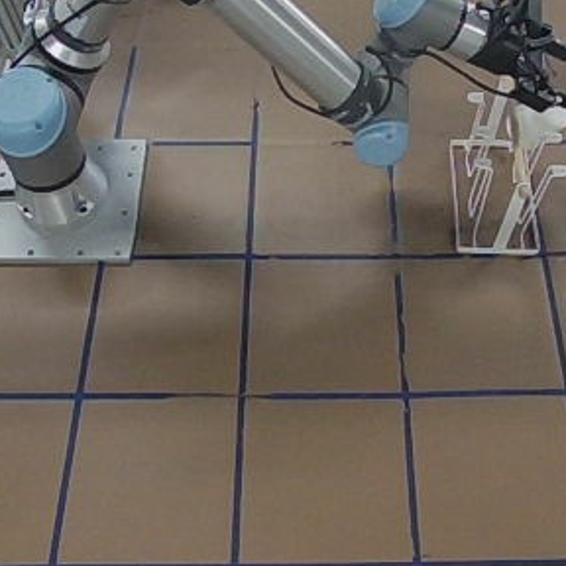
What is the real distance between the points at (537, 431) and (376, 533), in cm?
27.3
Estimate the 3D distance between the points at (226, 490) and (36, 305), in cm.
43.2
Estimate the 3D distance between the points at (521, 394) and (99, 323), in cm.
64.8
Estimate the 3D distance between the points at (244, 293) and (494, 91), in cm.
50.5
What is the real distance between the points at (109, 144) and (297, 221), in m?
0.370
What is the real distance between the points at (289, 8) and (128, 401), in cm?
58.8
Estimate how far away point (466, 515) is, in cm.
97.6
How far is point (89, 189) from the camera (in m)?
1.167
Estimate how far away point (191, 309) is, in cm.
113.8
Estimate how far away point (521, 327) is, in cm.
111.7
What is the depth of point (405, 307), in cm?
113.2
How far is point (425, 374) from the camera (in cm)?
107.8
